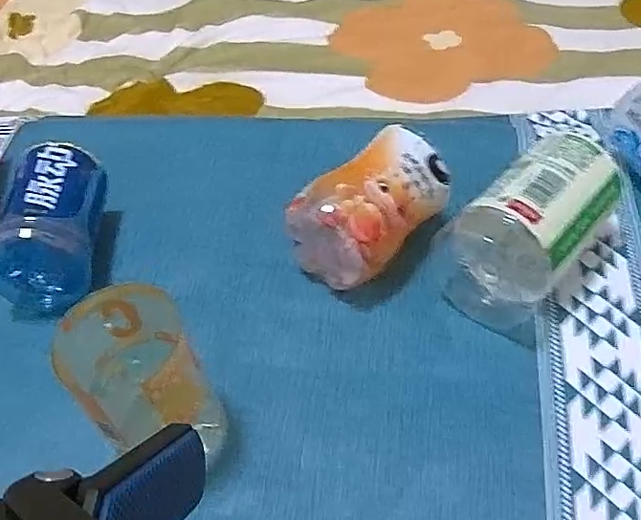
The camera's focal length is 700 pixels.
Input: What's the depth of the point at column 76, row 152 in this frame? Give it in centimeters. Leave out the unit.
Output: 41.6
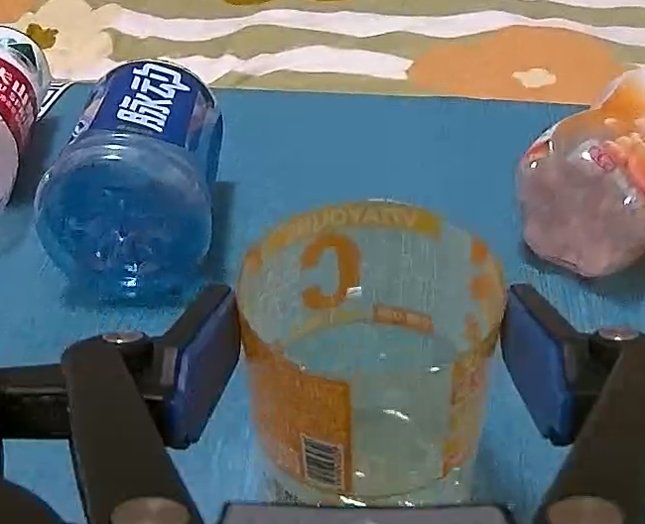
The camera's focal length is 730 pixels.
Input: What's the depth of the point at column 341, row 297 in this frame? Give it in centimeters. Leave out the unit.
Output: 16.3
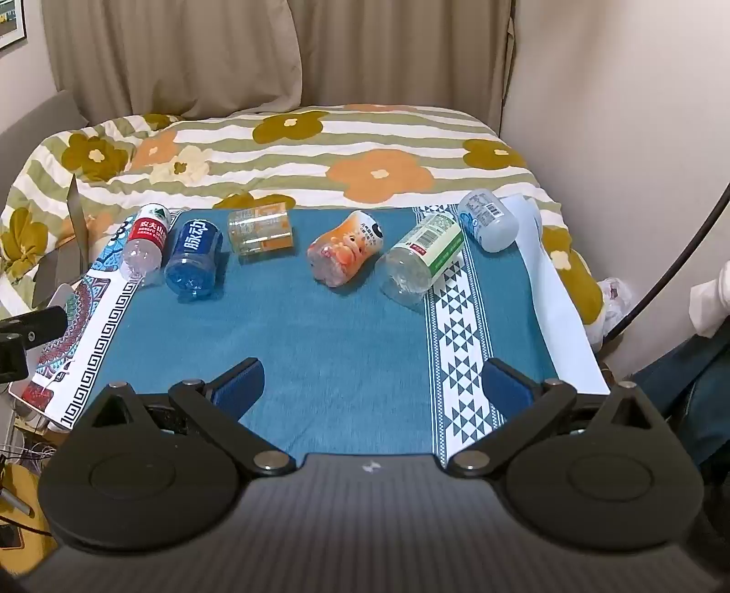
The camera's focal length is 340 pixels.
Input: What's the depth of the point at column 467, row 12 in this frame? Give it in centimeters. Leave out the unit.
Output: 105.9
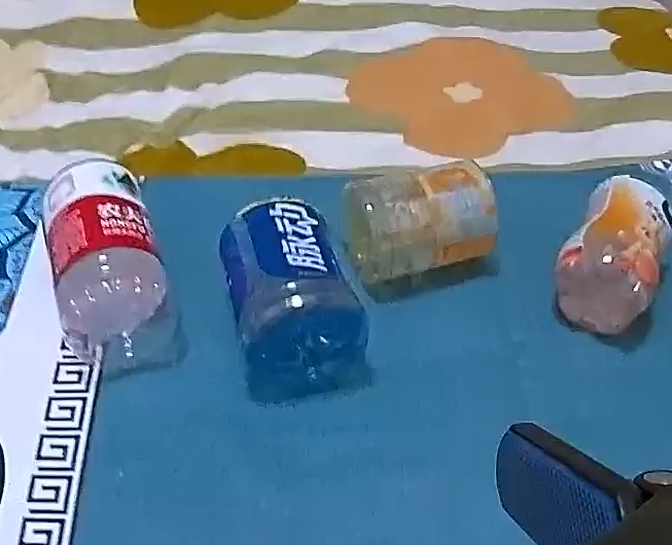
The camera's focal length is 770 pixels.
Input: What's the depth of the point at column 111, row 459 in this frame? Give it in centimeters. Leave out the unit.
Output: 36.1
